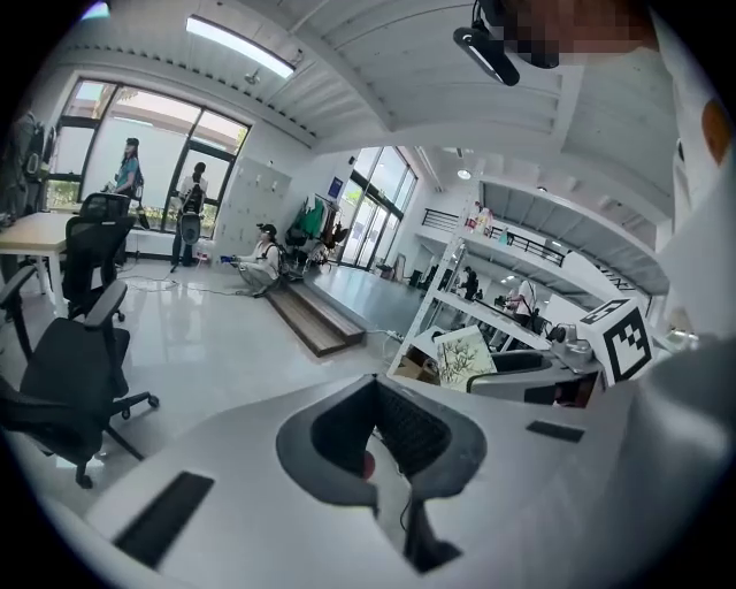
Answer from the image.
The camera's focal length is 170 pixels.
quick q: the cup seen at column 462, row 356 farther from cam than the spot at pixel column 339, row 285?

No

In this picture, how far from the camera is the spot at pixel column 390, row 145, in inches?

About 81.3 inches

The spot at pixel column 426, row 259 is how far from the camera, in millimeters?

About 9717 millimeters

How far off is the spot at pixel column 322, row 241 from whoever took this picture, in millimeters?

About 3840 millimeters

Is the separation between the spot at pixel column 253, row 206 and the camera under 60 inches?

No

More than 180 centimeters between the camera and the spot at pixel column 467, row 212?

No

